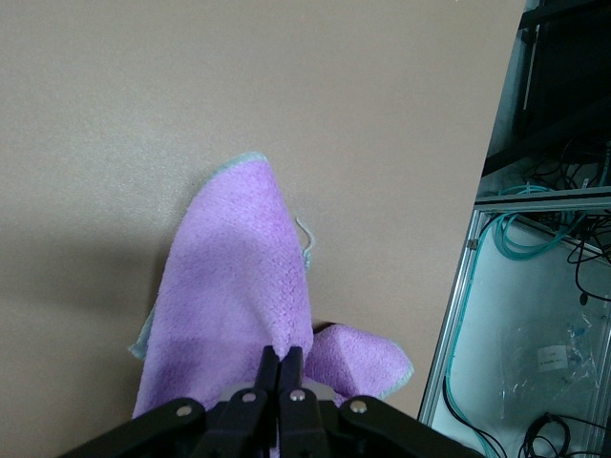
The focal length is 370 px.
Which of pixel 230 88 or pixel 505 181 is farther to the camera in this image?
pixel 505 181

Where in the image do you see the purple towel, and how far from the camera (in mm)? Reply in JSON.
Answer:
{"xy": [235, 287], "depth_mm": 170}

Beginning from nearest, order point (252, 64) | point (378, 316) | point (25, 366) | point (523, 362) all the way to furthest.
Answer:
point (25, 366) → point (252, 64) → point (378, 316) → point (523, 362)

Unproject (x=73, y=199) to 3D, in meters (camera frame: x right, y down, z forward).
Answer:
(-0.118, -0.015, 0.185)

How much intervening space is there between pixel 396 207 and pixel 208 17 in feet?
0.53

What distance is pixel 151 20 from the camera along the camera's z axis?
0.19 meters

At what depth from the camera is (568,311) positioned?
1.28 metres

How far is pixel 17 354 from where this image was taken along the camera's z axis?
178 mm

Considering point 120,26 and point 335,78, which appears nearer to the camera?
point 120,26

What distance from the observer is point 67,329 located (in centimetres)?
18.5

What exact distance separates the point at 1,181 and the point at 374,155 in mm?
204

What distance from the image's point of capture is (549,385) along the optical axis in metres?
1.26

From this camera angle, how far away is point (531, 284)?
3.996ft

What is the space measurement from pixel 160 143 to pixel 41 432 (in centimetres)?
15.8

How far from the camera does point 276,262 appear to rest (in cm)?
16.3

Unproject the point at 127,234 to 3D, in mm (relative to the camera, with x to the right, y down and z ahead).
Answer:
(-95, 2, 194)

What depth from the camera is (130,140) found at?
193mm

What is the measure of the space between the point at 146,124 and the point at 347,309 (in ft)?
0.53
